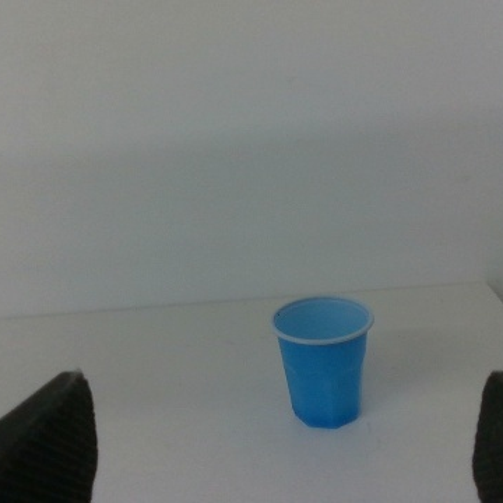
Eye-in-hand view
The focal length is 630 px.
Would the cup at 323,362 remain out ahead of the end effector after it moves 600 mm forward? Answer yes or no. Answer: no
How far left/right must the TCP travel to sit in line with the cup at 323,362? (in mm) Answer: Looks like 40 mm to the right.
